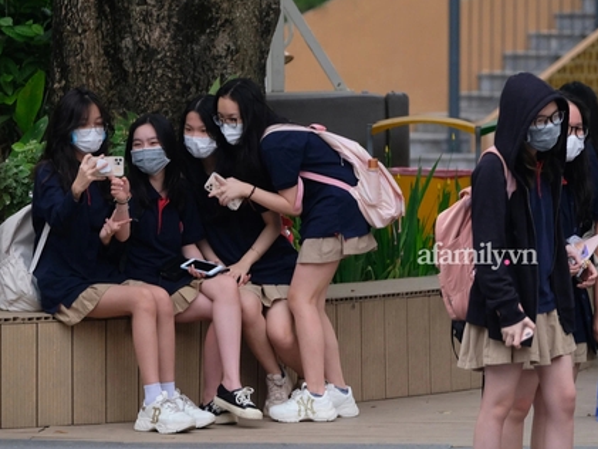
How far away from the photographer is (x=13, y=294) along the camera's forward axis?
42.1 feet

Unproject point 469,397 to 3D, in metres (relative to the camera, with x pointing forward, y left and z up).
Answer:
(14.29, -0.81, -0.82)

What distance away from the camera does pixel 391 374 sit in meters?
14.2

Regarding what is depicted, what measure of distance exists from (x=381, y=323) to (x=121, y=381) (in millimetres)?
1537

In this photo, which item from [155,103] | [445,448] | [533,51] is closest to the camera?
[445,448]

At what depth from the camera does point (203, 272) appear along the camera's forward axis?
13.0m

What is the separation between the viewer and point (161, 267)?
13007 millimetres

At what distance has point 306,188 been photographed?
43.2ft

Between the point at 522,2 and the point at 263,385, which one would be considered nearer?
the point at 263,385

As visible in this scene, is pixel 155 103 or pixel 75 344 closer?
pixel 75 344

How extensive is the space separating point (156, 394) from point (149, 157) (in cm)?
106

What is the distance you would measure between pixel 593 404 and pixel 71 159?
2.75m

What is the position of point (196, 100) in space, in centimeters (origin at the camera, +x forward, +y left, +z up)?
(1323, 45, 55)

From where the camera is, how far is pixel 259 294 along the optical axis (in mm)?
13215

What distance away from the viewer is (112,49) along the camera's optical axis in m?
15.9

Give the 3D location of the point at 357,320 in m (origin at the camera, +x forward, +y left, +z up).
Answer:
(13.97, -0.27, -0.45)

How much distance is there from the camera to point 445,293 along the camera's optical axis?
10.2 meters

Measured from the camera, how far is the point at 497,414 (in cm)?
991

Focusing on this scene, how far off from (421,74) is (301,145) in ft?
88.7

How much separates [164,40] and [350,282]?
188 cm

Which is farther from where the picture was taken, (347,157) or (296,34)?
(296,34)

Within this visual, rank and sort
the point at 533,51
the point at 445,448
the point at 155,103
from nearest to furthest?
the point at 445,448 → the point at 155,103 → the point at 533,51

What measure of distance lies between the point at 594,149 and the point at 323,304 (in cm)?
150
